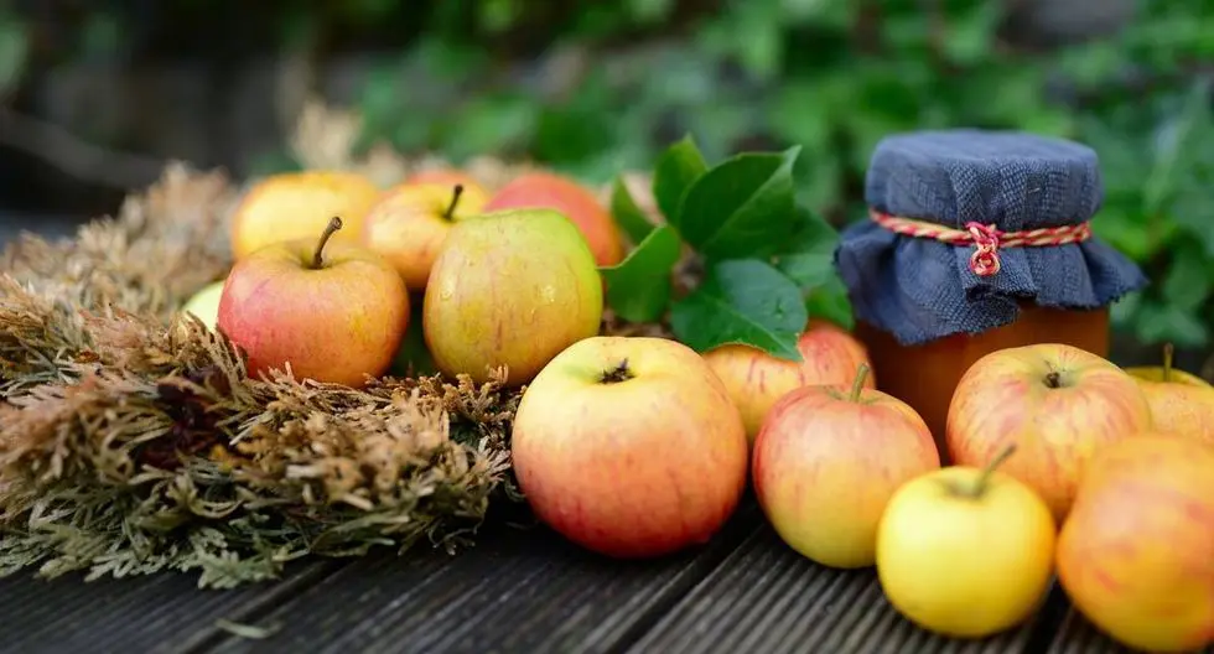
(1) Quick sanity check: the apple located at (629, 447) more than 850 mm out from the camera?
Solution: no
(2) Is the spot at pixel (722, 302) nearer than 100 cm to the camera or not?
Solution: yes
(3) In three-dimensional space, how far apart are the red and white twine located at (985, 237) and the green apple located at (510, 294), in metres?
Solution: Estimated: 0.165 m.
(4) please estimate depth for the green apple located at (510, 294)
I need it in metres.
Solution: Its depth is about 0.521 m.
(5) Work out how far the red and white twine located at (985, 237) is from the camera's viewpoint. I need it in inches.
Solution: About 20.6 in from the camera.
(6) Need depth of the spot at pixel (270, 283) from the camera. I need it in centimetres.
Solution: It's roughly 51.5 cm from the lens.
